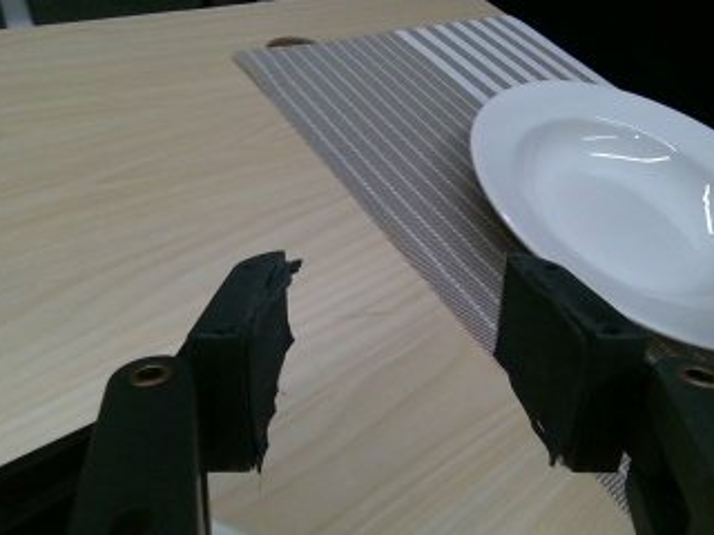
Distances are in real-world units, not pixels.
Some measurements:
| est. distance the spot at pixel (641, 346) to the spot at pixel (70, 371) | 19.9 centimetres. |
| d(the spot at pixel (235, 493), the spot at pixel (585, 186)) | 27.8 centimetres. |
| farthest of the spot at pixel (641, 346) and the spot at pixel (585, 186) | The spot at pixel (585, 186). |
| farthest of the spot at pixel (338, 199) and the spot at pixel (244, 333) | The spot at pixel (338, 199). |
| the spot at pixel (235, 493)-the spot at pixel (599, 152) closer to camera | The spot at pixel (235, 493). |
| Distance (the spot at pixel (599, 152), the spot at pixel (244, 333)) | 33.3 centimetres. |
